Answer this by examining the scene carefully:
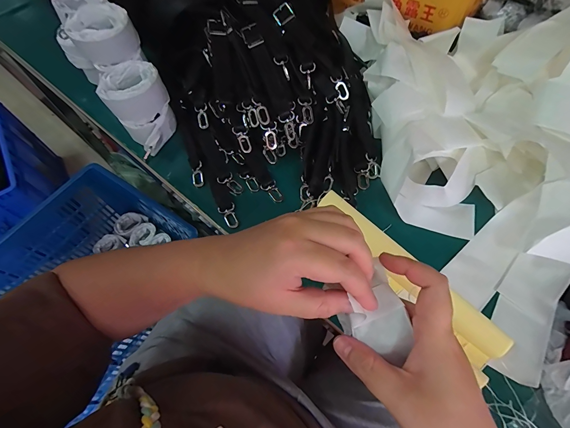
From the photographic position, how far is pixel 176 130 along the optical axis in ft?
1.754

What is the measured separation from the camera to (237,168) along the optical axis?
48.4 cm

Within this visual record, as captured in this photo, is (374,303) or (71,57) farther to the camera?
(71,57)

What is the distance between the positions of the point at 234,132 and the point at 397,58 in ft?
0.951

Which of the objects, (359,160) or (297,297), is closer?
(297,297)

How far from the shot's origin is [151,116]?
19.18 inches

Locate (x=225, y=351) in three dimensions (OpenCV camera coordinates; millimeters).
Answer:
(-85, 195, 413)

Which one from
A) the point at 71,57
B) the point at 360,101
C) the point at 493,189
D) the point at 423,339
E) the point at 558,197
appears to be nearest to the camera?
the point at 423,339

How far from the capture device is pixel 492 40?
522mm

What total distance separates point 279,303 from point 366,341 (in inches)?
2.77

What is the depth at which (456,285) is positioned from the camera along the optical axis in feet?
1.256

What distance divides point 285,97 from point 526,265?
41.1 cm

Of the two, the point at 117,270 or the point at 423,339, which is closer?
the point at 423,339

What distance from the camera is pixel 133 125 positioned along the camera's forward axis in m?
0.489

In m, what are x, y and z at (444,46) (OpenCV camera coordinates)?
(0.294, -0.309, 0.537)

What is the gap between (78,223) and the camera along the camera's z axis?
975 mm

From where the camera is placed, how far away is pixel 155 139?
48.9 cm

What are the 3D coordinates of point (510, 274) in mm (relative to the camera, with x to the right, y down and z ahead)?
(300, 80, 386)

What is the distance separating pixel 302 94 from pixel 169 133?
0.245 meters

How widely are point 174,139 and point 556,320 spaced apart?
0.621m

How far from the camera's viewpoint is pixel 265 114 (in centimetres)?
45.0

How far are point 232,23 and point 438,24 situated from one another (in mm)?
397

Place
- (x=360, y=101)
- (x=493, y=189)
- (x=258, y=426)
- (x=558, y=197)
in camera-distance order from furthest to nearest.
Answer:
(x=360, y=101)
(x=493, y=189)
(x=558, y=197)
(x=258, y=426)
